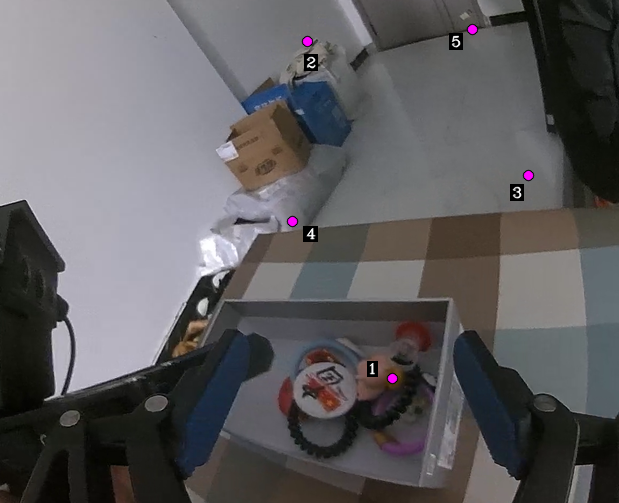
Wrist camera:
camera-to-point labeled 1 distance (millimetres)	184
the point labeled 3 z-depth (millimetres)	749
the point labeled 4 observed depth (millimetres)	1082
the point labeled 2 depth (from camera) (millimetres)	1623
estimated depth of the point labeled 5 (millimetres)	1679
